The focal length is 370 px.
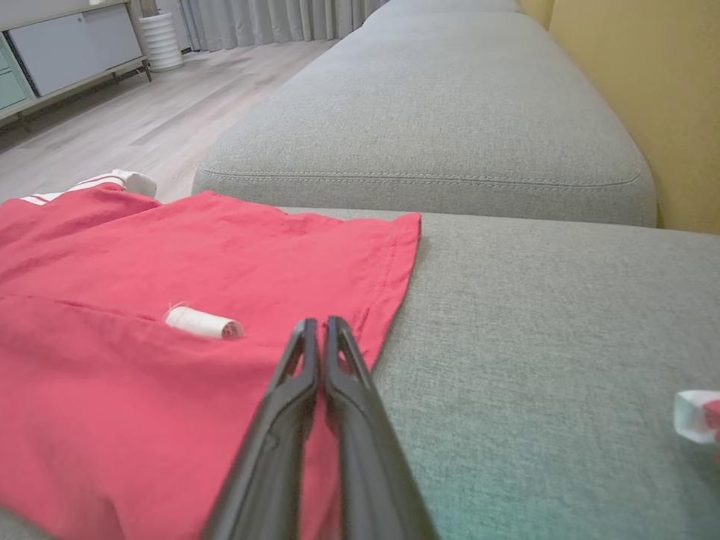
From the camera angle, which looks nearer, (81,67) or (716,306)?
(716,306)

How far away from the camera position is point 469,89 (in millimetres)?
529

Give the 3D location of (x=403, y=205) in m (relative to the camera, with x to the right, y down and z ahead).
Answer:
(0.045, -0.068, 0.408)

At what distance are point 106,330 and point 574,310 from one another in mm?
217

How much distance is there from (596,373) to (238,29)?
156.13 inches

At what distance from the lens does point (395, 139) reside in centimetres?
43.8

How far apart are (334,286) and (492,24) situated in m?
0.979

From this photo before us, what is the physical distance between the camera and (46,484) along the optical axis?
0.107 meters

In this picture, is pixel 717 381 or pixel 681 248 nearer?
pixel 717 381

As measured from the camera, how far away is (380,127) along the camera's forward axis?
458mm

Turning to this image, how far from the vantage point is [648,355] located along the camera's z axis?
0.546 ft

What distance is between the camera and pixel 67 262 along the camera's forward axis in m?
0.219

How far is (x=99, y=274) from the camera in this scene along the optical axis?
20.7 cm

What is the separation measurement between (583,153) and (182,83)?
270.3 centimetres

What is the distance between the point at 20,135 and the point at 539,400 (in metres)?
2.700

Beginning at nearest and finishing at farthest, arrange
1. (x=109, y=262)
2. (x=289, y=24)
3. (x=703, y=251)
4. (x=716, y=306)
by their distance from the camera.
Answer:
(x=716, y=306) < (x=109, y=262) < (x=703, y=251) < (x=289, y=24)

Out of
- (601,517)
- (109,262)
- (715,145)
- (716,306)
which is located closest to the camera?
(601,517)

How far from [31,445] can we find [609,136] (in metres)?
0.546

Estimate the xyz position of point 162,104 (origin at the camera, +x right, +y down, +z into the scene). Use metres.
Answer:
(-1.119, -0.942, 2.042)

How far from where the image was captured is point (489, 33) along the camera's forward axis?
82.9cm

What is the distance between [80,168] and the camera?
1.396 metres

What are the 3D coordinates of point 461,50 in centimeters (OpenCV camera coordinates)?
(17.7, -38.7, 70.2)
